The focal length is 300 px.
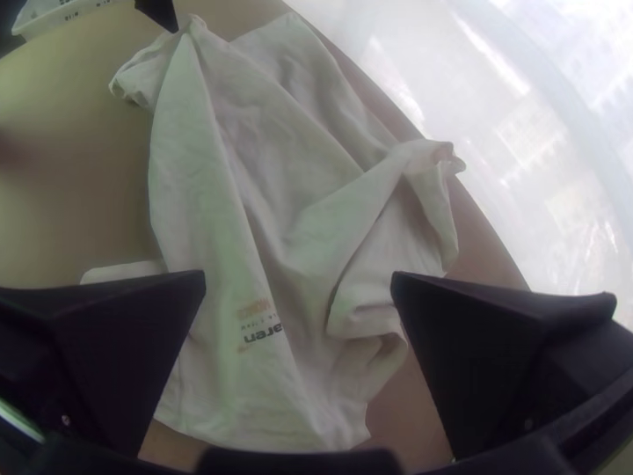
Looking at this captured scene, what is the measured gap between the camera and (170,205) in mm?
298

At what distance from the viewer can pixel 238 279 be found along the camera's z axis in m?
0.273

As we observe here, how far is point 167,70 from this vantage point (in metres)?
0.352

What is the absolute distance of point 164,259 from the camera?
0.940 ft

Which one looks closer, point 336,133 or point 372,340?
point 372,340

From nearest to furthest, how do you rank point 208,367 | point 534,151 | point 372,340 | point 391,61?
point 208,367
point 372,340
point 534,151
point 391,61

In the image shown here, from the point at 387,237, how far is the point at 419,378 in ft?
0.586

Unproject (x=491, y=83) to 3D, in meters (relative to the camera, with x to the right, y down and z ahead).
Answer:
(0.372, -0.307, 0.493)

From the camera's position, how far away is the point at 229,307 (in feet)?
0.886

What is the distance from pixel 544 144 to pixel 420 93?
334 millimetres

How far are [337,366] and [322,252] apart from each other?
0.127m

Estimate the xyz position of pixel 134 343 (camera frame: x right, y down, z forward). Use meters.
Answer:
(-0.046, 0.029, 0.064)

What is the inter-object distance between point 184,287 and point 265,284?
0.597ft

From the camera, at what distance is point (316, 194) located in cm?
35.9

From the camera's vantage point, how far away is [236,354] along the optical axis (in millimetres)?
257

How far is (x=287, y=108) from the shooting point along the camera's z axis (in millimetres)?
367

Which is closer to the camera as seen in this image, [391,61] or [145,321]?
[145,321]

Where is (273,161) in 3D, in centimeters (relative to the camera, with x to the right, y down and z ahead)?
(-5.1, -9.1, 35.3)

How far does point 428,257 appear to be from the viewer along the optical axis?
0.374m

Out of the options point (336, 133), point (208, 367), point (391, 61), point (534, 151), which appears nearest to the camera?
point (208, 367)

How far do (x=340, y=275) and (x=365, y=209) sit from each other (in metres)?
0.079

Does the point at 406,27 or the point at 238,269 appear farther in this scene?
the point at 406,27

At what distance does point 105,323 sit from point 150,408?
0.118ft
